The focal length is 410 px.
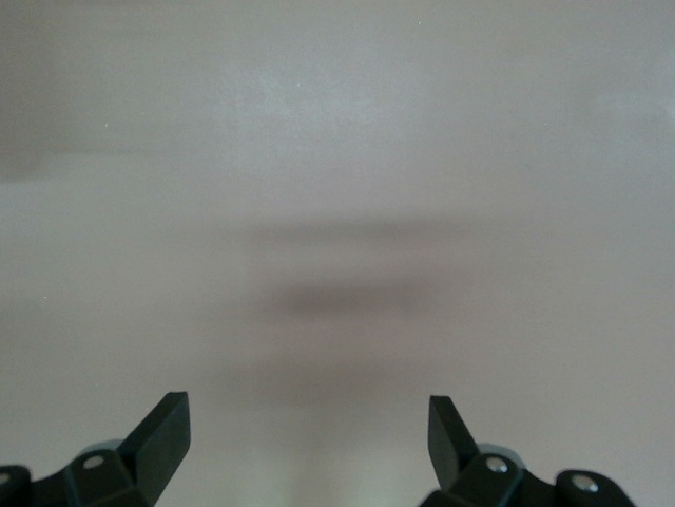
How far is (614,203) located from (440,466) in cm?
54.5

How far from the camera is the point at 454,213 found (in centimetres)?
53.5

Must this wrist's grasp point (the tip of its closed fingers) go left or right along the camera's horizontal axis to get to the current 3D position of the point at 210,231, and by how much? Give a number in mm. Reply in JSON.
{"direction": "left", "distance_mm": 158}

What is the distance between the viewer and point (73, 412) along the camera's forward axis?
58.5 cm

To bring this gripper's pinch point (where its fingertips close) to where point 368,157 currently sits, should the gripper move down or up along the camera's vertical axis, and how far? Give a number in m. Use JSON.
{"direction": "up", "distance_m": 0.182}

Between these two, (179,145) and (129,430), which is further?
(129,430)

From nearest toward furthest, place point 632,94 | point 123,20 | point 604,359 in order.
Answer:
point 123,20
point 632,94
point 604,359

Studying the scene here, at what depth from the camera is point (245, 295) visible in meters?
0.55

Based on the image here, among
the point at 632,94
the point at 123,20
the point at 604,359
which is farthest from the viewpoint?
the point at 604,359

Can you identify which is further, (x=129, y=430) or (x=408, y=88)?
(x=129, y=430)

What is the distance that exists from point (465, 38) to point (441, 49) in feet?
0.10

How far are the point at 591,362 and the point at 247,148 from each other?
570 millimetres

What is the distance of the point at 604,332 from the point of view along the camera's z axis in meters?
0.58

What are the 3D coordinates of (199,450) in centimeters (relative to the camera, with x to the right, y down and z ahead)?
(-21.0, 29.2, 60.6)

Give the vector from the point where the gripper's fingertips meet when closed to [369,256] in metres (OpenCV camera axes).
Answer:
(0.050, -0.058, 0.381)

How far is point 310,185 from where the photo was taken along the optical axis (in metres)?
0.52

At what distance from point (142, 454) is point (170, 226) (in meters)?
0.45

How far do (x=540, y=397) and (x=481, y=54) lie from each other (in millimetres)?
486

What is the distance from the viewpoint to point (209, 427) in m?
0.60

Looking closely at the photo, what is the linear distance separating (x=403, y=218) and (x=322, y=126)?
156 mm

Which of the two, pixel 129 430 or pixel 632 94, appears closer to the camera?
pixel 632 94

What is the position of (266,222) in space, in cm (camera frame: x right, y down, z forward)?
(-9.6, -4.2, 53.0)

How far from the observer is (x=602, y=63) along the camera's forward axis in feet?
1.63

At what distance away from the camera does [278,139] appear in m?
0.51

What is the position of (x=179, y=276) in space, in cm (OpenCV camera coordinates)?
(-21.4, 2.8, 54.3)

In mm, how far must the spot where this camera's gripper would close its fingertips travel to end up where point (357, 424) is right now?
481

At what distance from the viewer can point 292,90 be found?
0.49 m
